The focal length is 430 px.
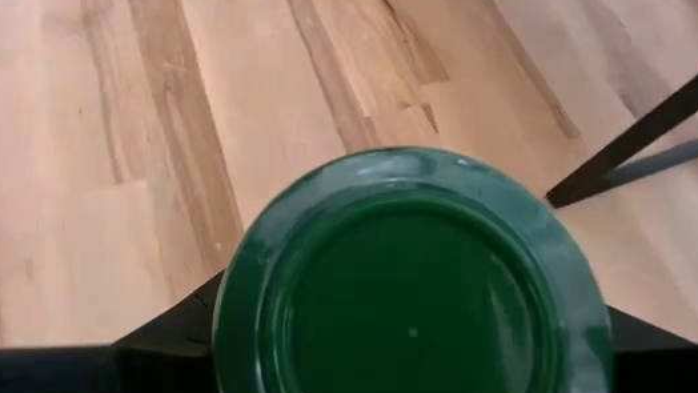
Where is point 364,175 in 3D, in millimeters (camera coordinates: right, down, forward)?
(2, -3, 62)

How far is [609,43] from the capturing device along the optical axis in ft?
1.052

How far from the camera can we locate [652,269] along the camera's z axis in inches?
9.87

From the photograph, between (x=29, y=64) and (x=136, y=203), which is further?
(x=29, y=64)

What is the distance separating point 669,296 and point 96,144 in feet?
1.082

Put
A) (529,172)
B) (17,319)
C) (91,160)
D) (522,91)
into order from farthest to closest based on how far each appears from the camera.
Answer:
(522,91)
(529,172)
(91,160)
(17,319)

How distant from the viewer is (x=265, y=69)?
274 millimetres

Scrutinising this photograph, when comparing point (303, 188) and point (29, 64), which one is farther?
point (29, 64)

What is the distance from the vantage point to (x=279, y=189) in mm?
241

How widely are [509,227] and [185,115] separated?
0.236 metres

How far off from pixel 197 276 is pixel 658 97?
1.055 feet

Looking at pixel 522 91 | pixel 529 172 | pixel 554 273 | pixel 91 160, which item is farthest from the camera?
pixel 522 91

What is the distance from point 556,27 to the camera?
32.1 cm

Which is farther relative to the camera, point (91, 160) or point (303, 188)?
point (91, 160)

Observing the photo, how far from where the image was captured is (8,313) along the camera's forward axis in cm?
19.9

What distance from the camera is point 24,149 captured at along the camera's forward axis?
232 mm

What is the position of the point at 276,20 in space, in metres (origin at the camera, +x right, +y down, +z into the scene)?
(-0.050, -0.120, 0.291)

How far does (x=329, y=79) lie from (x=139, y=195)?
0.134m

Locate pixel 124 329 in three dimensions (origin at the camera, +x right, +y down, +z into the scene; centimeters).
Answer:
(-10.7, 6.3, 20.3)

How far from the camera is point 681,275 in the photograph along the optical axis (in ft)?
0.826

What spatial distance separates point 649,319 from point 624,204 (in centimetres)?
6.7

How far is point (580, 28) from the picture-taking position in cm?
32.3

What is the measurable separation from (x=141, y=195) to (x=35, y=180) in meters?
0.058
